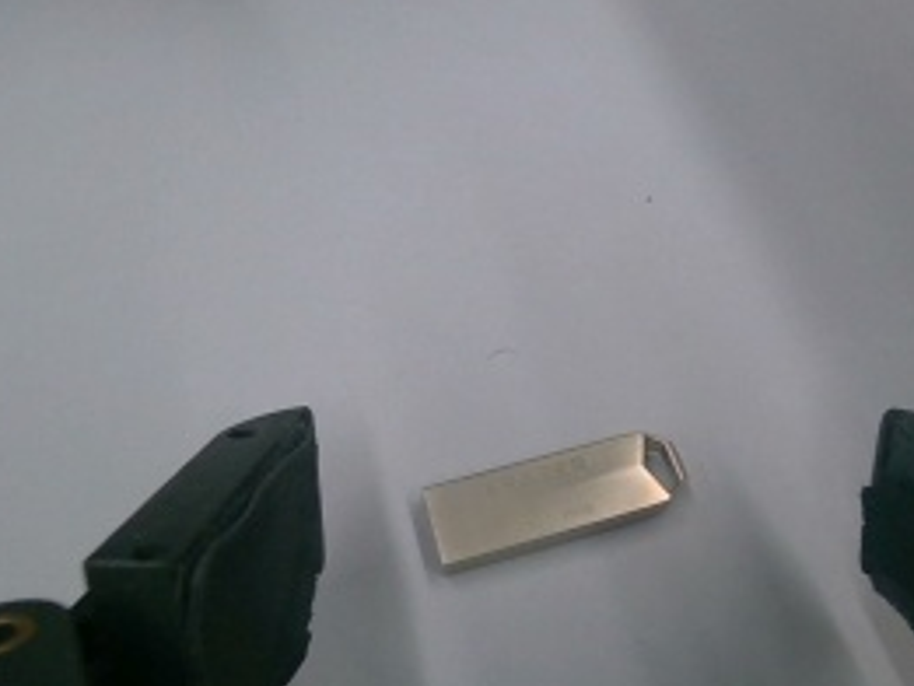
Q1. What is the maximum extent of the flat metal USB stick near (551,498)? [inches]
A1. I'd say 1.6 inches.

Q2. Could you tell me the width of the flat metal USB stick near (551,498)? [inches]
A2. I'd estimate 0.5 inches.

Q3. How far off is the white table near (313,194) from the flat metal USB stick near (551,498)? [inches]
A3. It comes to 2.9 inches.

